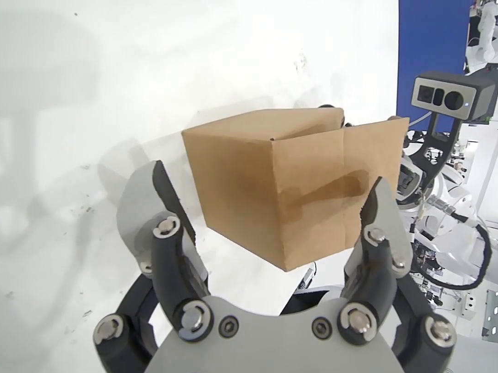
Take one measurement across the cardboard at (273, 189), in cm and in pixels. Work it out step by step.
Real size ≈ 14.4 cm
Edge pixels: (202, 208), (400, 157)
Apparent size = sqrt((400 - 202)^2 + (208 - 157)^2) = 204 px
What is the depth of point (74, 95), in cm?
10.2
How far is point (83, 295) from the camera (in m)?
0.117
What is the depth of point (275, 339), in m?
0.055
